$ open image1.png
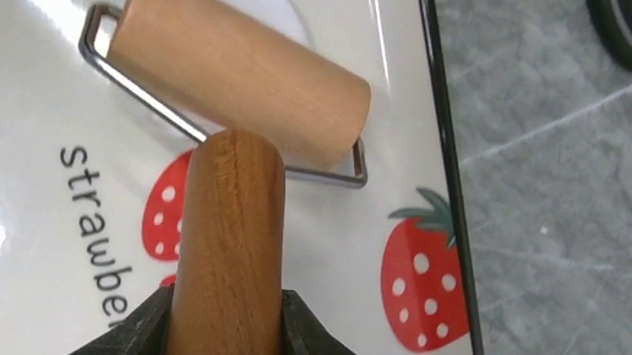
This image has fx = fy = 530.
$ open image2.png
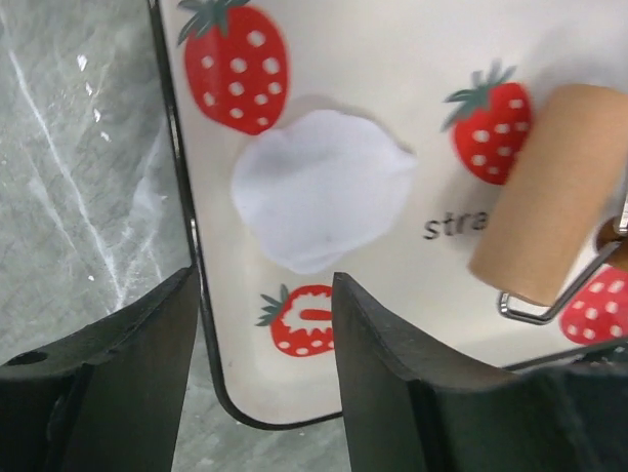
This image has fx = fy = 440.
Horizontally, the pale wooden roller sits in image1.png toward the left.
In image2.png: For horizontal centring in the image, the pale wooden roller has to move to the left.
